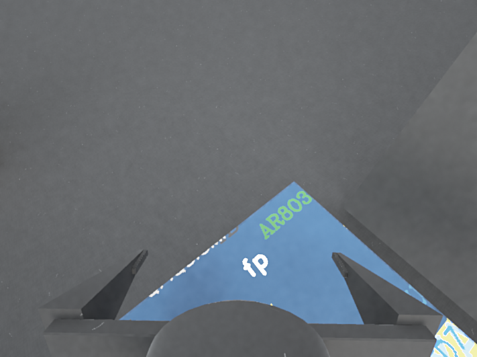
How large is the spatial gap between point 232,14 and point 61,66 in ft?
4.08

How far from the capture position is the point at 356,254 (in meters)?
0.16

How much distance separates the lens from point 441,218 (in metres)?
0.51

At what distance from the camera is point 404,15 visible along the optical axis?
4.604 ft

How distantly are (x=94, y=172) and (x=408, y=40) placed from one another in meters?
1.81

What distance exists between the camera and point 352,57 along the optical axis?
1.24 meters

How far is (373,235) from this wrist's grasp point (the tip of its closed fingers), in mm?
776

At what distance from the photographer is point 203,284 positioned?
0.513ft

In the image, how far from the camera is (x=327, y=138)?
0.97 m

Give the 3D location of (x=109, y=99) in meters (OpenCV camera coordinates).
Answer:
(-0.732, -0.450, 1.266)

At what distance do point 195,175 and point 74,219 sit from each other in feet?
1.65

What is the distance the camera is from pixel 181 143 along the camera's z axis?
3.420 ft

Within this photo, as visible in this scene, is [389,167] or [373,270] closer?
[373,270]

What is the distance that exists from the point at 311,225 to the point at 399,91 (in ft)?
4.08

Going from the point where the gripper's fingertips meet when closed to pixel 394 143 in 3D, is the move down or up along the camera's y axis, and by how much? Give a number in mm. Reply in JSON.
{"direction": "up", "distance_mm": 123}

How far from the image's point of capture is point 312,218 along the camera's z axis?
0.17 meters

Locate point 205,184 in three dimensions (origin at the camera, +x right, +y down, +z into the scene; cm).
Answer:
(-13.4, 2.6, 91.2)

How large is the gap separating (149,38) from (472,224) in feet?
6.29

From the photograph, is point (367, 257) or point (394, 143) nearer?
point (367, 257)

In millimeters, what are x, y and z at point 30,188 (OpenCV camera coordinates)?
(-927, 43, 994)

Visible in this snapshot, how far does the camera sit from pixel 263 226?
174 mm

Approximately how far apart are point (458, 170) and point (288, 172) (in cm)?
52.8

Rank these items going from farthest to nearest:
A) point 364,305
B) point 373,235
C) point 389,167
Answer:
1. point 373,235
2. point 389,167
3. point 364,305

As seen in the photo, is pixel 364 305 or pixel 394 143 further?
pixel 394 143

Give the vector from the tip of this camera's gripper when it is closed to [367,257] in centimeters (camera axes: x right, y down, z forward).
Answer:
(8.9, 1.0, 2.2)

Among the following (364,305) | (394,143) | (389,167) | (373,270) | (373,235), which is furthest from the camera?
(373,235)

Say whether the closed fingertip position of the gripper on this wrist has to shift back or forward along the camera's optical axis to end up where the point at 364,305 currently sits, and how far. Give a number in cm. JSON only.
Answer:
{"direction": "back", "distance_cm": 3.2}
